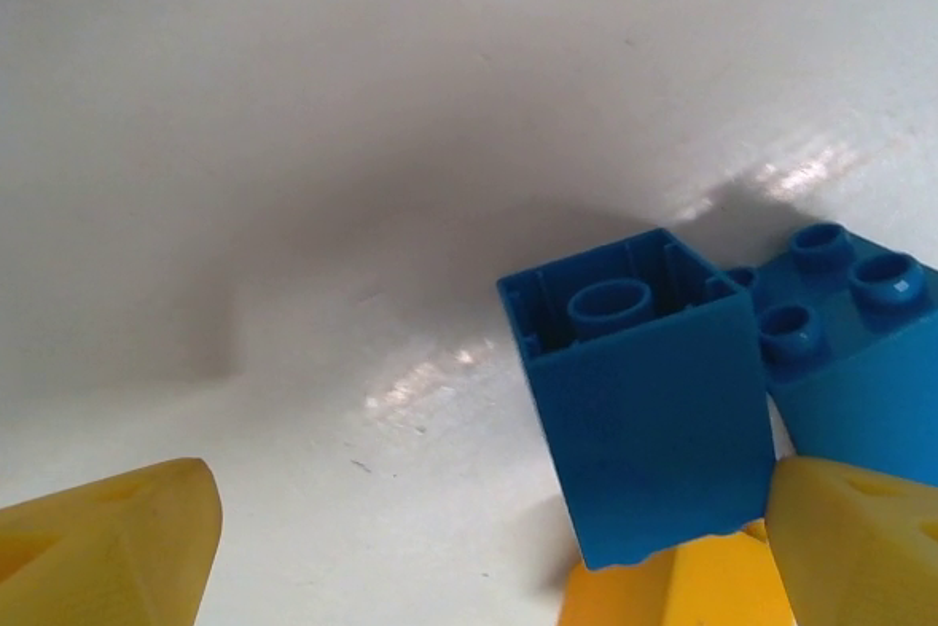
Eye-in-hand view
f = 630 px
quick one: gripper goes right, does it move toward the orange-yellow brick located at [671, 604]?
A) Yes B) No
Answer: A) Yes
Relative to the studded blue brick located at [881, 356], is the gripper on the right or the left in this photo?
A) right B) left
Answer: B) left
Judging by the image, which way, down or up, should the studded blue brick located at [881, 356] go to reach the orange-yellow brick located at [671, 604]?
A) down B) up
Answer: A) down
